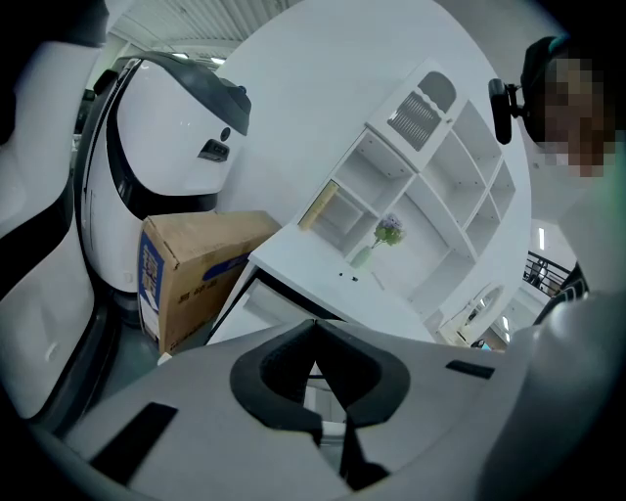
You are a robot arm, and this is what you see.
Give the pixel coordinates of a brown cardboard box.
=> (191, 269)
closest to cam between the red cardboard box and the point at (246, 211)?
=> Red cardboard box not found.
